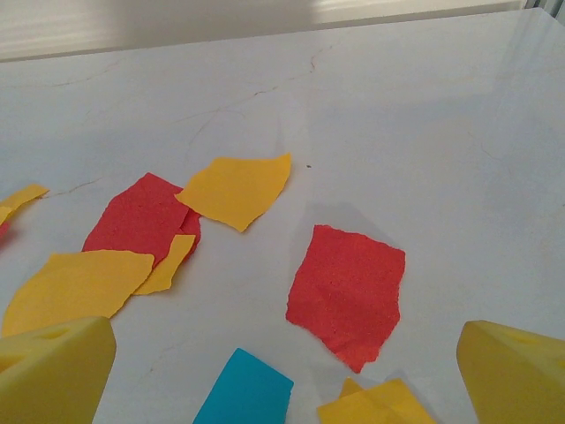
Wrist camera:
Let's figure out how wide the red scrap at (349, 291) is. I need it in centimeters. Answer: Maybe 5.5 centimeters.
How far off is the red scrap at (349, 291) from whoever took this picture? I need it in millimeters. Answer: Maybe 176 millimeters.
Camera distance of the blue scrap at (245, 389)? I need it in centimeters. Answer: The blue scrap at (245, 389) sits about 15.2 centimeters away.
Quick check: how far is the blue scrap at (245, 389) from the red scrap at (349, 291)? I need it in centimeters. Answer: Approximately 6.7 centimeters.
